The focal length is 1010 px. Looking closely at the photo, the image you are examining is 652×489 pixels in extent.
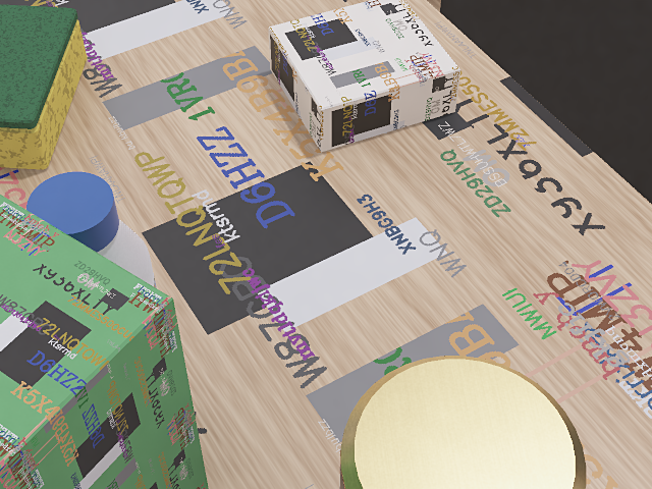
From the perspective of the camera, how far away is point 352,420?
0.311 metres

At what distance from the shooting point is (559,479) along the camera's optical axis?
0.296 m

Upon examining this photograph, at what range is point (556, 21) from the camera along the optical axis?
1082 mm

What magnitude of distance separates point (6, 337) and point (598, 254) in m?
0.318

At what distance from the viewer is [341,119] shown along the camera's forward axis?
20.80 inches

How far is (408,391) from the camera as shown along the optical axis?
0.315 m

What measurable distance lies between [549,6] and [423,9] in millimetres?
507

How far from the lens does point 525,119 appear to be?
558 millimetres

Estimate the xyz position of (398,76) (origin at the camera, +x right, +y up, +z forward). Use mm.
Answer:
(38, 88, 533)

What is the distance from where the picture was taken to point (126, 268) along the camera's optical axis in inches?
14.60

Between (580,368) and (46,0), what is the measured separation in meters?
0.394

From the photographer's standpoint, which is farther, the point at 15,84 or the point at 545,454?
the point at 15,84

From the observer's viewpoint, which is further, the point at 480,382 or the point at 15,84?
the point at 15,84

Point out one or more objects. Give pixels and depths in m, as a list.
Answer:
- sponge (3, 87): 0.520 m
- box (362, 71): 0.536 m

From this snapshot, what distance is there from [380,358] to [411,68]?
167 mm

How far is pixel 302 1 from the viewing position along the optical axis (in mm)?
627

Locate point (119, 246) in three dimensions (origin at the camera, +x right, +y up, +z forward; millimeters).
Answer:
(-75, -1, 368)
